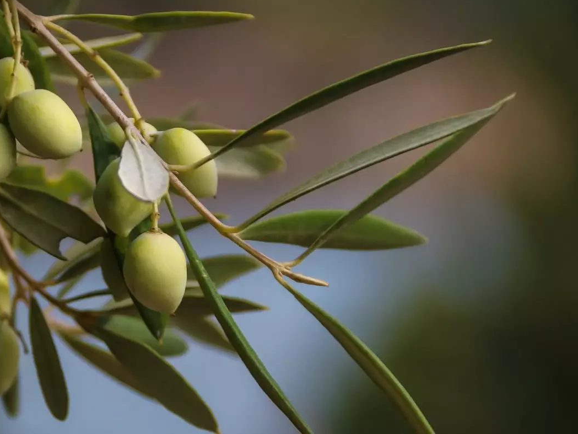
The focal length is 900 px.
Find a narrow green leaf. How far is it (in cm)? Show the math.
Pixel: (347, 88)
Edges: (216, 153), (490, 41)
Size in pixels = √((490 − 216)² + (153 − 41)²) = 296 px
True size ≈ 5.8 cm
Distance = focal length × true size ÷ size in pixels = 900 × 5.8 ÷ 296 = 17.6 cm
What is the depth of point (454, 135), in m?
0.18
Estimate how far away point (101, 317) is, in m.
0.25
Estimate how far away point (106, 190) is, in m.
0.18
